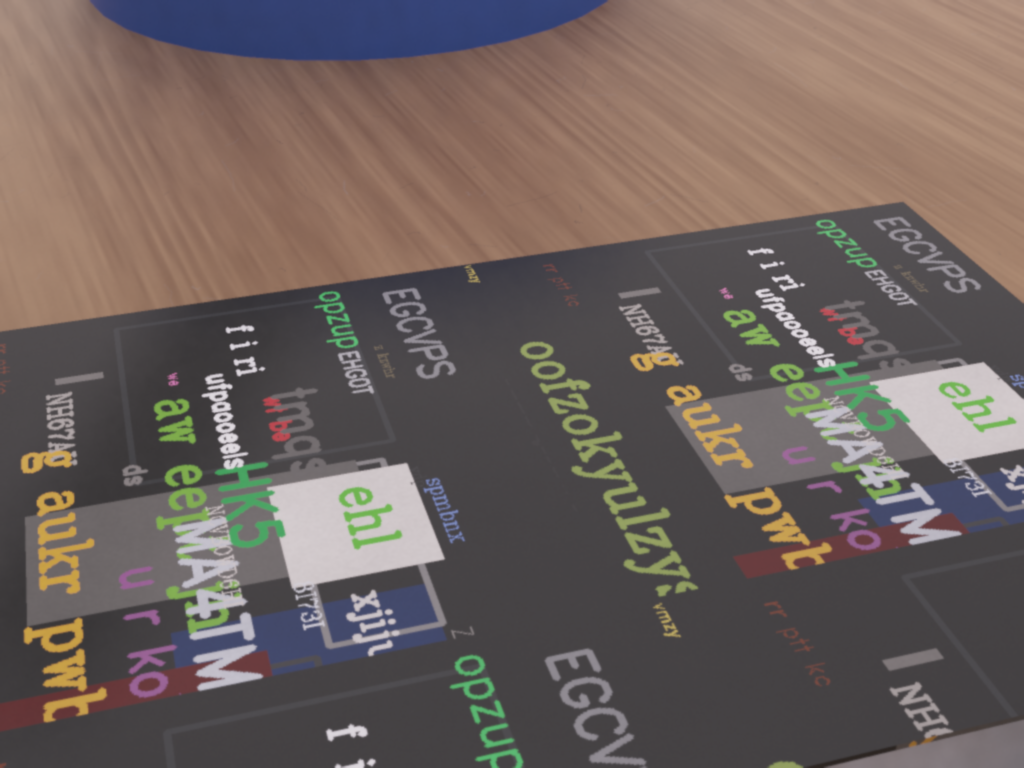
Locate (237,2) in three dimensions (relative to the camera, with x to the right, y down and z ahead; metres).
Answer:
(-0.083, -0.116, 0.442)

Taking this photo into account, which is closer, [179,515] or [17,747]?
[17,747]

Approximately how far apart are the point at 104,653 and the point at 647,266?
14.4cm

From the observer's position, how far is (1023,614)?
0.703ft

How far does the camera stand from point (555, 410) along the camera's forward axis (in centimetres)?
26.0

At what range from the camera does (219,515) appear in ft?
0.772

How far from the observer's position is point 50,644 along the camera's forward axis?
0.210 meters

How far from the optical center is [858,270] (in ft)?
0.993

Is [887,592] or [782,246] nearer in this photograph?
[887,592]

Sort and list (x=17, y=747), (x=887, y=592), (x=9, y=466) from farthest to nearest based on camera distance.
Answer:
1. (x=9, y=466)
2. (x=887, y=592)
3. (x=17, y=747)

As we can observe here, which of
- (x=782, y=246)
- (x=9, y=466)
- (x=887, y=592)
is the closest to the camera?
(x=887, y=592)

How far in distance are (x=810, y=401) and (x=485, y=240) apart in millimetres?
111

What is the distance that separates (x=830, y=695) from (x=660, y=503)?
0.048 meters

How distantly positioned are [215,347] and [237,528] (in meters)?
0.057

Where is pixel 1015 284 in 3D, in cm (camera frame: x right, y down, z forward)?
(11.3, -2.2, 32.8)

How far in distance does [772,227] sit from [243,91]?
0.181 meters

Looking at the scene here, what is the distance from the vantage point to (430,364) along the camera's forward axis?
273 mm

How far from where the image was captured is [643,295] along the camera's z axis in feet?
0.966

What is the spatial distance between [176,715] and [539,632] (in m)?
0.052

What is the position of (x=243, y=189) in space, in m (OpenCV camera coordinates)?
(-0.068, -0.050, 0.372)

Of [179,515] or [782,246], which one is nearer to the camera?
[179,515]

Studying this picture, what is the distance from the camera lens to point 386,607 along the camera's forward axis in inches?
8.52

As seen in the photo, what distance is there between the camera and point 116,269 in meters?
0.337
